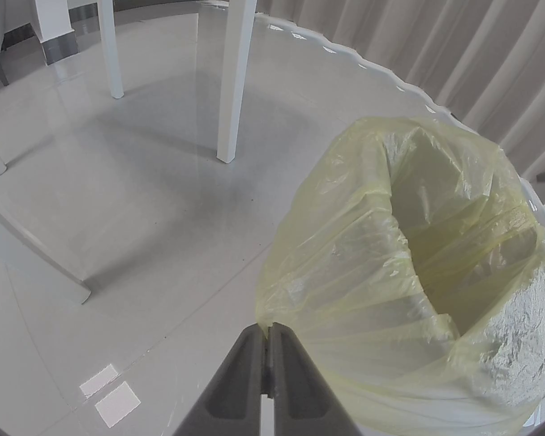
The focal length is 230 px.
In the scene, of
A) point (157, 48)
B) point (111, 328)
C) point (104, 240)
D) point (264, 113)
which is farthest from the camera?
point (157, 48)

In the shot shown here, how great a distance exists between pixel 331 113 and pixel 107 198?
1.978 feet

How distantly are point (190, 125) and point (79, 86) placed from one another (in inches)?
16.44

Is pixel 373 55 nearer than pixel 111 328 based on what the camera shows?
No

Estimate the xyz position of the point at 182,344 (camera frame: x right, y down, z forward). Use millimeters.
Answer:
(-112, 160, 260)

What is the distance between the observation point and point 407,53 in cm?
87.8

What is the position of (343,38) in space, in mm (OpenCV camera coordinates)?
(398, -963, 1018)

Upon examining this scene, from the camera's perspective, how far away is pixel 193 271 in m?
0.31

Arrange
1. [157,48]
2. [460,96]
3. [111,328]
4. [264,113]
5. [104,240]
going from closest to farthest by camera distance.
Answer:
[111,328]
[104,240]
[264,113]
[157,48]
[460,96]

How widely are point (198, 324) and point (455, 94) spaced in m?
1.34

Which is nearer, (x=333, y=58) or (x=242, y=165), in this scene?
(x=242, y=165)

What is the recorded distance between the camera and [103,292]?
0.866ft

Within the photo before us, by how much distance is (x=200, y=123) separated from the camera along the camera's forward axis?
0.48 meters

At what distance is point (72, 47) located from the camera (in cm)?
55.3

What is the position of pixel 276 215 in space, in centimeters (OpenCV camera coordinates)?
(0.6, -0.4, 39.6)

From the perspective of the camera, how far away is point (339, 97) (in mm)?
704

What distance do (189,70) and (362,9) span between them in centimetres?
98.0

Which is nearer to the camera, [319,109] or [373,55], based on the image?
[319,109]

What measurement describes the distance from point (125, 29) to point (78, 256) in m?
1.16

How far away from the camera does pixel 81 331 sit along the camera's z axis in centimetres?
22.9

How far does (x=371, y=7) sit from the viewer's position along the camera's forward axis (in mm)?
837

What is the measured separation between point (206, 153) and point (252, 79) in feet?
1.24

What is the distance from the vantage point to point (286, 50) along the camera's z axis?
2.888ft
